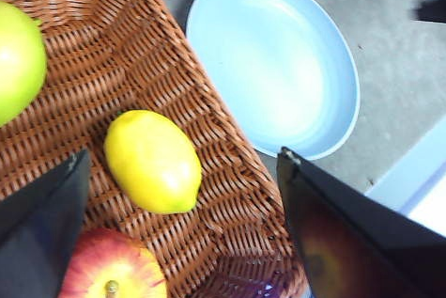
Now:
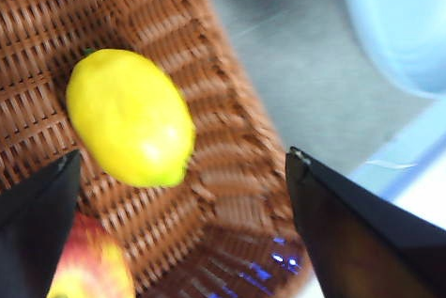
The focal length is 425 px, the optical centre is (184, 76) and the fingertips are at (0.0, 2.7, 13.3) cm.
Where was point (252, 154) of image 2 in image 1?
[250, 187]
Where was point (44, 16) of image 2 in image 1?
[84, 93]
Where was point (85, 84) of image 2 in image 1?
[119, 134]
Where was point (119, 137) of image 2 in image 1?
[146, 172]
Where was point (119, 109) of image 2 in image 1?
[144, 151]
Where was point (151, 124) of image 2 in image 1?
[170, 160]
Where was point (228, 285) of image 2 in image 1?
out of view
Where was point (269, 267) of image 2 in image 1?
[270, 280]
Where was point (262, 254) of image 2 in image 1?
[264, 271]
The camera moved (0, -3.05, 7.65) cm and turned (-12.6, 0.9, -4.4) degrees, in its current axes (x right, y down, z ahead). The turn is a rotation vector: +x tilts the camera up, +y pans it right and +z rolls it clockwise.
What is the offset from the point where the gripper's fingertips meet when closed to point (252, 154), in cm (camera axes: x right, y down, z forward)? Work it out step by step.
Same point in image 1: (250, 187)
Lens distortion: small
Without the rotation = (250, 187) rotated by (12.6, -0.9, 4.4) degrees = (236, 95)
Disparity in y = 95 − 154 = -59 px
Pixels from centre = 95 − 76 = 19 px
Depth = (focal length × move down − pixels from centre × move ahead) / disparity = (425 × (-3.05) − 19 × 7.65) / (-59) = (-1296.25 − 145.35) / (-59) = -1441.6 / (-59) = 24.4 cm
Right of the camera = (x − centre x) × depth / focal length = (252 − 184) × 24.4 / 425 = 3.9 cm
Down from the camera = (y − centre y) × depth / focal length = (154 − 76) × 24.4 / 425 = 4.5 cm
Offset = (right, down, depth) − fingertips = (3.9, 4.5, 24.4) − (0.0, 2.7, 13.3) = (3.9, 1.8, 11.1) cm
Would the fingertips close on that exact spot? no
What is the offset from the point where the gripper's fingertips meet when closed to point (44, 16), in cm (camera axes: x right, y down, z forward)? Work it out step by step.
Same point in image 1: (84, 93)
Lens distortion: small
Without the rotation = (84, 93) rotated by (12.6, -0.9, 4.4) degrees = (78, -10)
Disparity in x = 78 − 44 = 34 px
Pixels from centre = 78 − 184 = -106 px
Depth = (focal length × move right − pixels from centre × move ahead) / disparity = (425 × 0 − (-106) × 7.65) / 34 = (0 − (-810.9)) / 34 = 810.9 / 34 = 23.8 cm
Right of the camera = (x − centre x) × depth / focal length = (44 − 184) × 23.8 / 425 = -7.8 cm
Down from the camera = (y − centre y) × depth / focal length = (16 − 76) × 23.8 / 425 = -3.4 cm
Offset = (right, down, depth) − fingertips = (-7.8, -3.4, 23.8) − (0.0, 2.7, 13.3) = (-7.8, -6.1, 10.5) cm
Would the fingertips close on that exact spot? no
